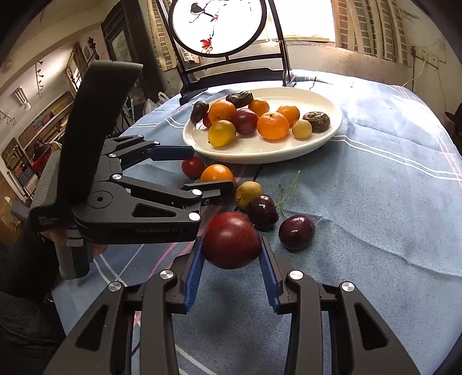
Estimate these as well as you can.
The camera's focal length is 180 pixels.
**With equal real widths, which would appear wider in the image: the small yellow fruit located at [249, 190] or the red fruit located at [231, 242]?
A. the small yellow fruit
B. the red fruit**
B. the red fruit

**If pixel size alone were used to judge real size, would that method underestimate or overestimate the small yellow fruit located at [249, 190] relative to the red fruit located at [231, 242]?
A. underestimate
B. overestimate**
A. underestimate

